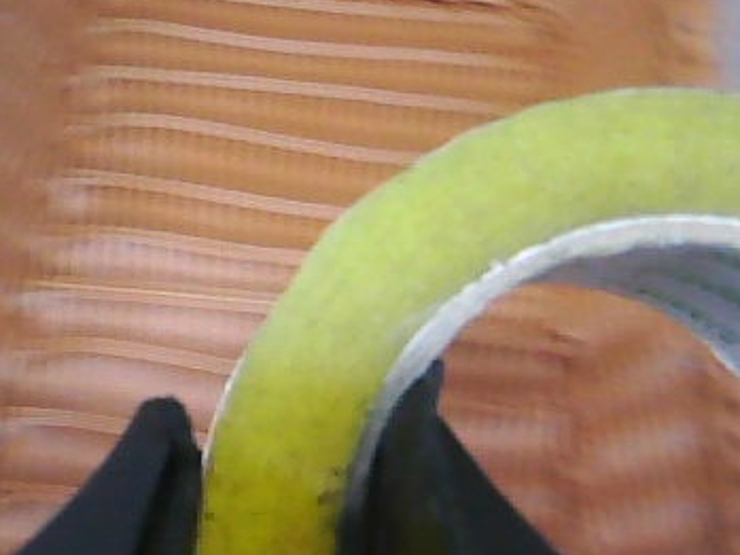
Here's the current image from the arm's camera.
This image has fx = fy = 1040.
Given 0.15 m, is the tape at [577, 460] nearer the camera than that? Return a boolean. False
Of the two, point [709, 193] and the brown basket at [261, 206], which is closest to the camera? point [709, 193]
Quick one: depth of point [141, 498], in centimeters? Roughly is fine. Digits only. 9
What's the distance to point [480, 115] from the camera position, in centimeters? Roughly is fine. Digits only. 38
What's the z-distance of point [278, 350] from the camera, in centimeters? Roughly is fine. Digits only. 11
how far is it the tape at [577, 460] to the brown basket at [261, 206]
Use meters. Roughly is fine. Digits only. 0.13
